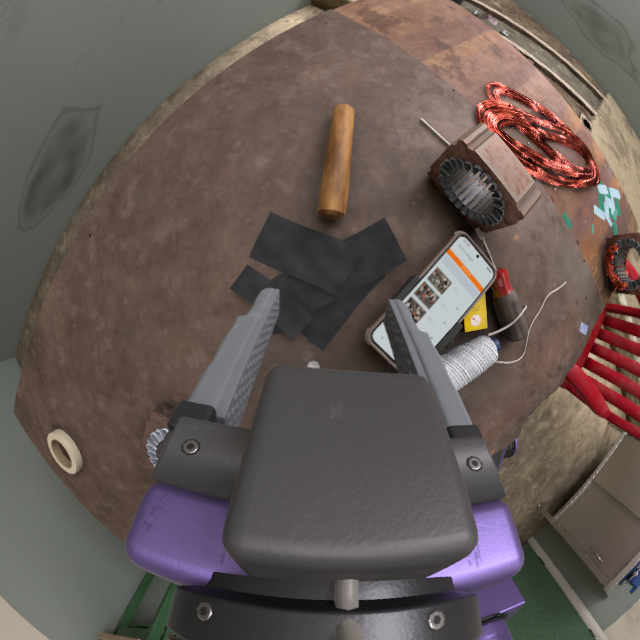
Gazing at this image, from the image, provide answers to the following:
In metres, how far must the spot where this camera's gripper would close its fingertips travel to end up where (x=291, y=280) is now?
0.158

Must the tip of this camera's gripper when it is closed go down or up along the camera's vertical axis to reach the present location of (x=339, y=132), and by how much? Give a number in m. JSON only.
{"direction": "up", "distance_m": 0.208}

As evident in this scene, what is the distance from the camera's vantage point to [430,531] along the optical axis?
0.078 ft

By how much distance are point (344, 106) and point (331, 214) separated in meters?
0.147

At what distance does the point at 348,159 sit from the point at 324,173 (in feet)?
0.108

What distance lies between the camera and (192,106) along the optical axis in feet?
0.948

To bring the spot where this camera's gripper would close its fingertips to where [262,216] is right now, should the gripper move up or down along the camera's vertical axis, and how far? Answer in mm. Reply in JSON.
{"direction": "up", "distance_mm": 114}

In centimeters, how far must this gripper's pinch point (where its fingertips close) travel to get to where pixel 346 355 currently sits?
17.0

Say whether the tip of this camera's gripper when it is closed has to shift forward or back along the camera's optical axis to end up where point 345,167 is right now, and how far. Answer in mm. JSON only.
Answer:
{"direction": "forward", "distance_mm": 108}

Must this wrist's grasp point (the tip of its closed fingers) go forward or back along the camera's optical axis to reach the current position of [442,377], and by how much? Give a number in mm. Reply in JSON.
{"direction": "back", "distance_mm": 68}

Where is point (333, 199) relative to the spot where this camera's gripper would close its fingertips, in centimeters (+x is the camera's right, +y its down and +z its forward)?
(0.7, -12.0, 11.0)

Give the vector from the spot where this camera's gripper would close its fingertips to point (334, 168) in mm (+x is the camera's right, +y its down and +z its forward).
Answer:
(8, -158, 106)

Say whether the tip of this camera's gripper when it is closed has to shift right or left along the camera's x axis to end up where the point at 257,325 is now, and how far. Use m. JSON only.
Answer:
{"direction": "left", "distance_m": 0.036}

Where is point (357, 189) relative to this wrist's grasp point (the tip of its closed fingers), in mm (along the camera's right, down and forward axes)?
(37, -147, 137)

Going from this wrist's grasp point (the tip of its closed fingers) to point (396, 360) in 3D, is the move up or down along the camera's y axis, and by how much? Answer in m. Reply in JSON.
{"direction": "down", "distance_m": 0.029}

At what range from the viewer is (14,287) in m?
0.861

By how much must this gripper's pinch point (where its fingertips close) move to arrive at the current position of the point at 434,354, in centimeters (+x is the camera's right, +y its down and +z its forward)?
(4.2, 2.3, -5.5)

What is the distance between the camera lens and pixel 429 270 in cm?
28.0

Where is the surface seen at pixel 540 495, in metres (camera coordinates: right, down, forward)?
(1.471, 1.171, 1.176)

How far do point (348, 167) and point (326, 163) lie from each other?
0.083ft
